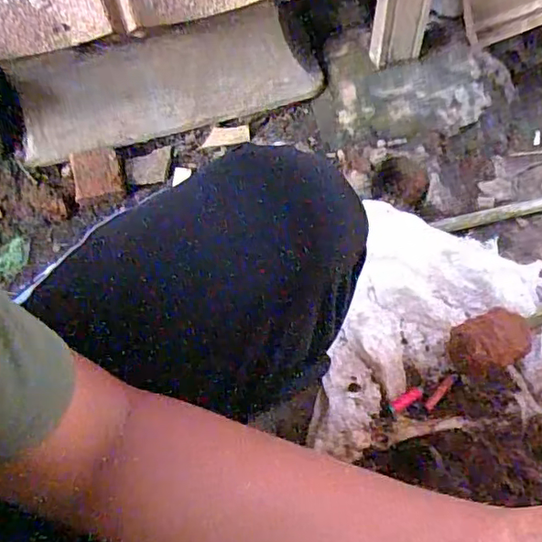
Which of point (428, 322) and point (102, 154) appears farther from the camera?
point (102, 154)

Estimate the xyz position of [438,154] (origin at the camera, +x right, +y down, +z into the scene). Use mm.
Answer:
(261, -182, 850)

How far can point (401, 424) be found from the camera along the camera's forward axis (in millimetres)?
725

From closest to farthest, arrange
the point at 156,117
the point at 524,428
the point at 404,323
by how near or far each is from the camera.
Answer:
the point at 524,428
the point at 404,323
the point at 156,117

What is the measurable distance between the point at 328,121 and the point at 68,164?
1.391 ft

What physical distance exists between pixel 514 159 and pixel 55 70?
2.387 ft

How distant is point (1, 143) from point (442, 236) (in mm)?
686

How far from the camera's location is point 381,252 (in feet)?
2.614

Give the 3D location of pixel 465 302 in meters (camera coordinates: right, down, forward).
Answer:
(0.283, 0.046, 0.792)

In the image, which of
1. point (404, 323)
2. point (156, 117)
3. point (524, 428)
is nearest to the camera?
point (524, 428)

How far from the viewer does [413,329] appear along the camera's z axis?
0.793m

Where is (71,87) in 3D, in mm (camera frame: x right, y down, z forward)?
(-298, -275, 822)

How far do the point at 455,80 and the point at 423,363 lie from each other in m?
0.451

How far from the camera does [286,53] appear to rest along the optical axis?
88.8 centimetres

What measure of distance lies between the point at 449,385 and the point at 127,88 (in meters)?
0.642

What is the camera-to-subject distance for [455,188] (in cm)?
84.9

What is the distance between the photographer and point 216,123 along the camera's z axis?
900 mm

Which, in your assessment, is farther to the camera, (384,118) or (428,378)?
(384,118)

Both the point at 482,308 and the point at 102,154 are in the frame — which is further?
the point at 102,154

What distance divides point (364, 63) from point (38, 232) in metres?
0.588

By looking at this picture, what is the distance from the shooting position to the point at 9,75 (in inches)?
31.16

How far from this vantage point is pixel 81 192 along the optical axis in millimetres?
884

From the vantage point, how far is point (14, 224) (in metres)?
0.879
